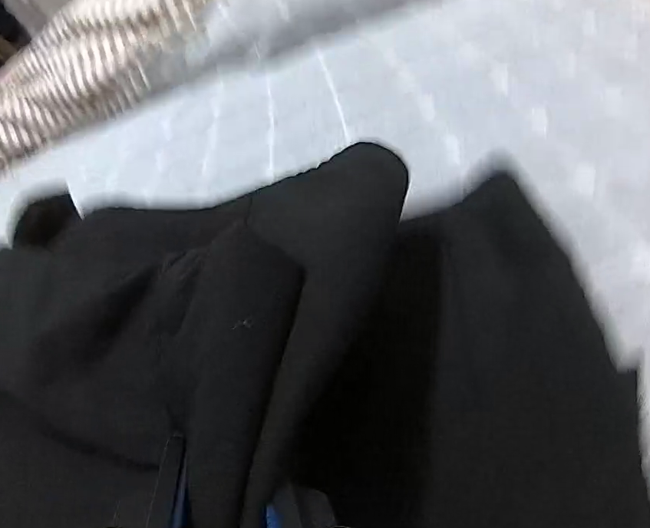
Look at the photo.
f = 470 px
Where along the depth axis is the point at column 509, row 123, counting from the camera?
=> approximately 31.6 centimetres
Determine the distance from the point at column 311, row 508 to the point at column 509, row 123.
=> approximately 30.8 centimetres
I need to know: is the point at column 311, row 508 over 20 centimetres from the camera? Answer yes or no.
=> no
